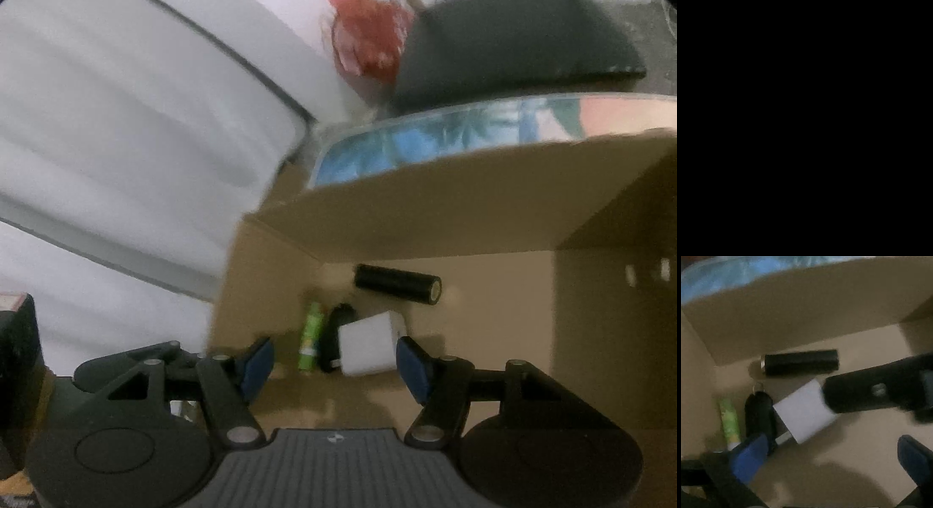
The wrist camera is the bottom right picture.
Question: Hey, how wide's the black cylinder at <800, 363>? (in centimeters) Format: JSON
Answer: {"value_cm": 2.4}

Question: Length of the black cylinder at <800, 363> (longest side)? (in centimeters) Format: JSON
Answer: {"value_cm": 7.8}

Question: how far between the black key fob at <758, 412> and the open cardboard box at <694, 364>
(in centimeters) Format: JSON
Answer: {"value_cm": 7.4}

